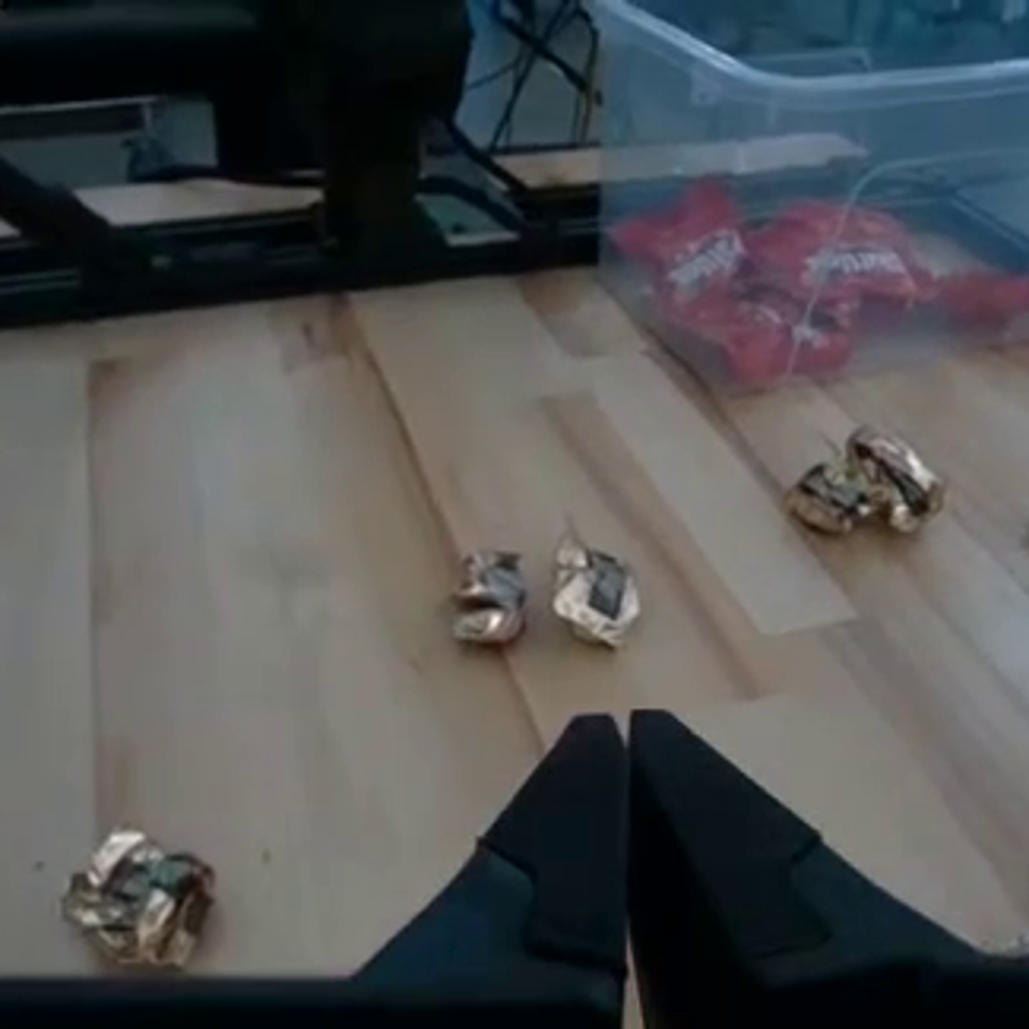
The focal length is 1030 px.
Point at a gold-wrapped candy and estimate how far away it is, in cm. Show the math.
Pixel: (596, 599)
Edges: (556, 573), (635, 620)
Size in the image = √((635 − 556)² + (620 − 573)²) = 92 px
Physical size ≈ 3.2 cm
Distance from the camera = focal length × physical size ÷ size in the image = 1030 × 3.2 ÷ 92 = 35.8 cm
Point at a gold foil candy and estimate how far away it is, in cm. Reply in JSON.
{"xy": [140, 897], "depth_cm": 26.9}
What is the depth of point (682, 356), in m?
0.52
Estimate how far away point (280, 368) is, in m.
0.51
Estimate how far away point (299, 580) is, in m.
0.39
